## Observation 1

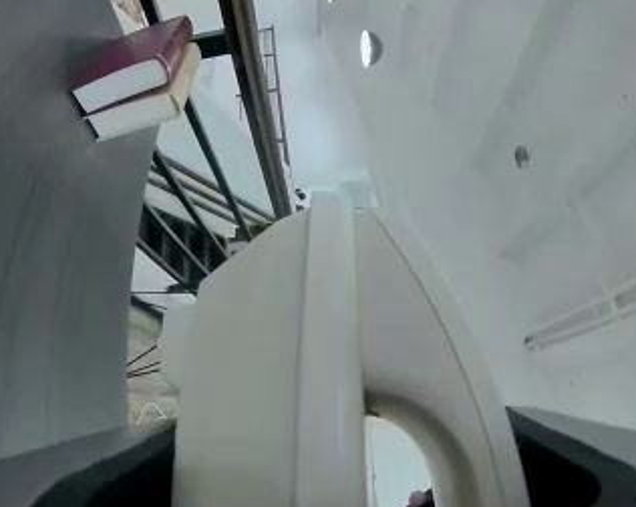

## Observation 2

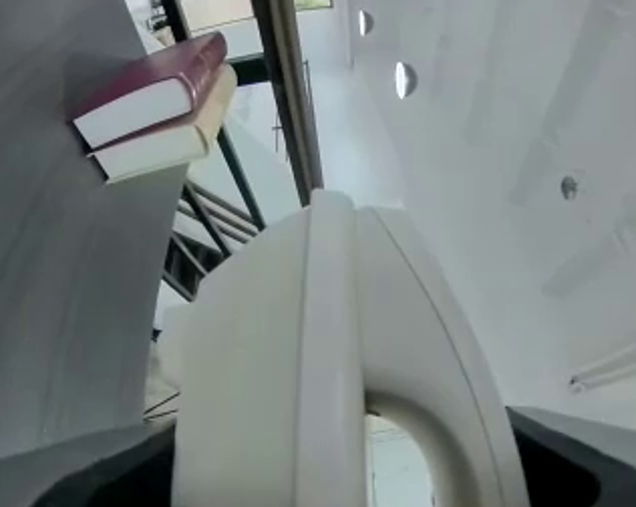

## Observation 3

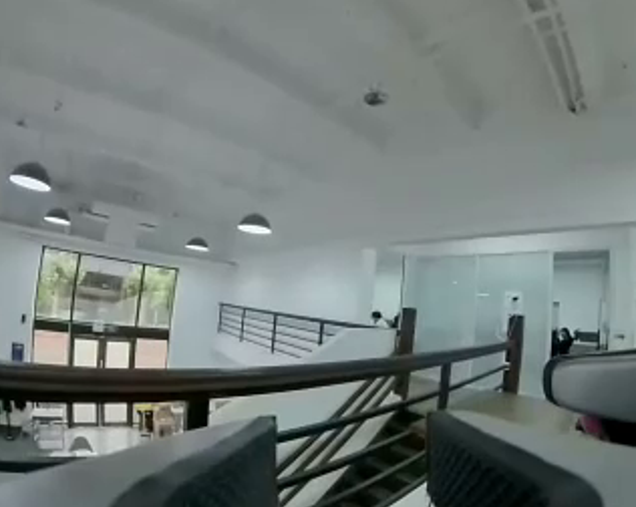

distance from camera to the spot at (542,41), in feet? 6.1 feet
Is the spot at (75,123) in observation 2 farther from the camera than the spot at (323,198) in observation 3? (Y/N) N
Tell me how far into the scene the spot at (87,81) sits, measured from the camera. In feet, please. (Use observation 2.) 1.1 feet
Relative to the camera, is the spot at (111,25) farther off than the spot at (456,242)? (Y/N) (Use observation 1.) N
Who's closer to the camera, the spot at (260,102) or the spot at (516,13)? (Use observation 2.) the spot at (516,13)
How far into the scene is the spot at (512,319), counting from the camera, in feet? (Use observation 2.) 10.6 feet
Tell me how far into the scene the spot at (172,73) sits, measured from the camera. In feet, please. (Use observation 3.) 10.7 feet
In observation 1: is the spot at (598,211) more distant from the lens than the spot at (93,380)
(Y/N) Y
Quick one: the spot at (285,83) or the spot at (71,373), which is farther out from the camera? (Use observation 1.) the spot at (285,83)
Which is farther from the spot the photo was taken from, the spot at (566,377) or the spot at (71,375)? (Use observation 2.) the spot at (566,377)
